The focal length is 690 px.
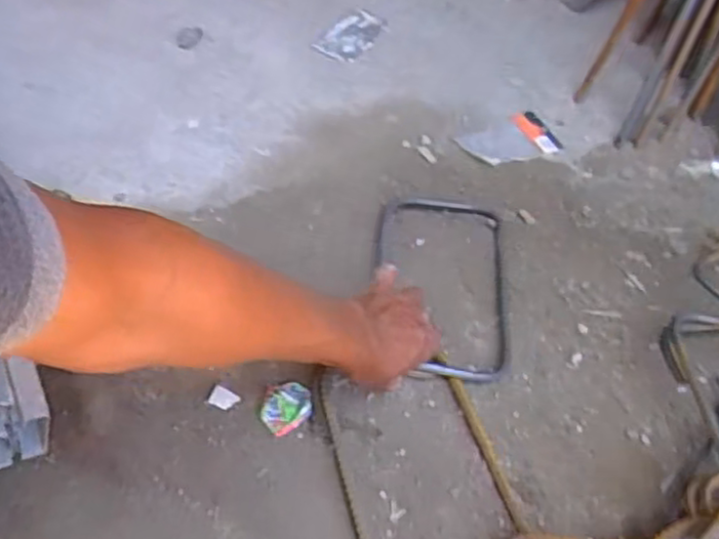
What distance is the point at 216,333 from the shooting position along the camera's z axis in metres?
0.374

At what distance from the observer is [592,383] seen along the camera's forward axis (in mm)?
707

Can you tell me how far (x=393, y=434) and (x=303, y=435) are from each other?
8.5 centimetres

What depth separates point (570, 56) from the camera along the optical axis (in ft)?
3.403

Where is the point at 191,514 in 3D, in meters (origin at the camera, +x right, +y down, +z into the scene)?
(-0.146, 0.212, 0.603)

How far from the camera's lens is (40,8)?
112.0cm

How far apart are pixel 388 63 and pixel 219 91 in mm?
255

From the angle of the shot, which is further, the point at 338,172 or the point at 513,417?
the point at 338,172

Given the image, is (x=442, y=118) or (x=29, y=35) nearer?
(x=442, y=118)

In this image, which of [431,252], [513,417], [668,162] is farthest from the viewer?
[668,162]

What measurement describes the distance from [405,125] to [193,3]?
440 mm

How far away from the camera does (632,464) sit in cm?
65.2

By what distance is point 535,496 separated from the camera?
0.630m

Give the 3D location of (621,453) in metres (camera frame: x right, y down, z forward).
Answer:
(0.248, 0.174, 0.660)

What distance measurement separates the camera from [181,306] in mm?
343

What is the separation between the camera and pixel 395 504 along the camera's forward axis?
2.016ft

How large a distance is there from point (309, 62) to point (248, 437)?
58.8 cm

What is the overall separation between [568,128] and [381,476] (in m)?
0.570

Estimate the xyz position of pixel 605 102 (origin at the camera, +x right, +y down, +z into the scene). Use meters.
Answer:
(0.345, -0.235, 0.973)

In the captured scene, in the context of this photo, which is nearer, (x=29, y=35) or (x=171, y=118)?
(x=171, y=118)

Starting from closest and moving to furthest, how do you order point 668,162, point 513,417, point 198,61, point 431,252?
point 513,417, point 431,252, point 668,162, point 198,61

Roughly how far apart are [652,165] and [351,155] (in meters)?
0.393

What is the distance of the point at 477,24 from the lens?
1.091 m
